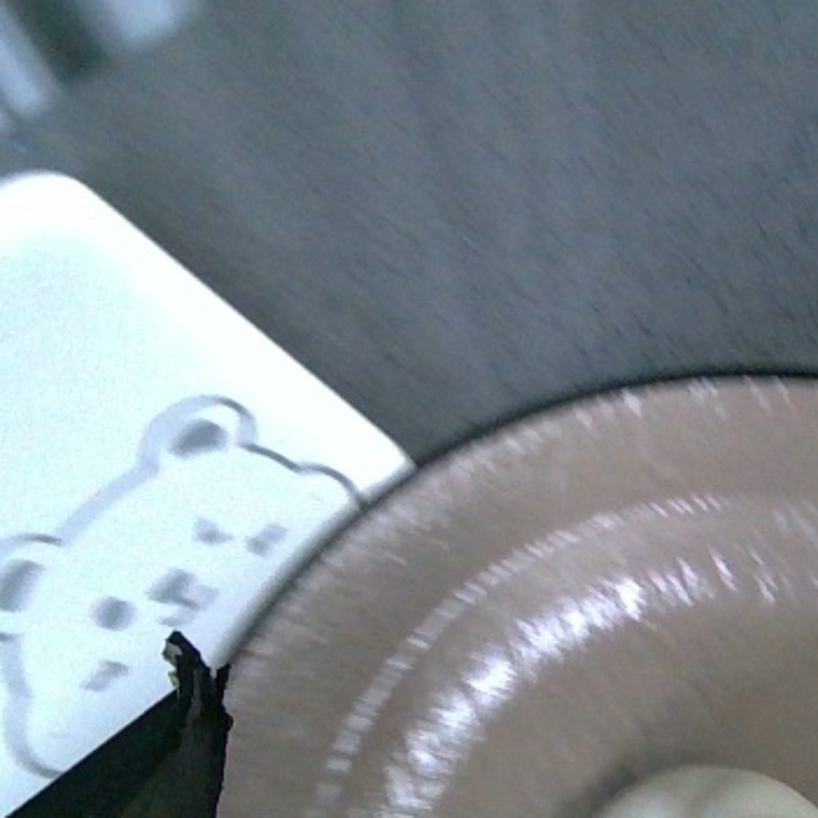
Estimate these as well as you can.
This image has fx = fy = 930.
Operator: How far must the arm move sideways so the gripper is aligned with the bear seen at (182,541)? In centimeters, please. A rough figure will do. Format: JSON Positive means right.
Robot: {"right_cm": -11}
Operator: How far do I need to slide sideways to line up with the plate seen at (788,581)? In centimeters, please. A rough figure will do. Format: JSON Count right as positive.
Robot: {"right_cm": 5}
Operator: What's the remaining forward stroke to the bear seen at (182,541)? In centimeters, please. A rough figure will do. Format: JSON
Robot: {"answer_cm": 16}
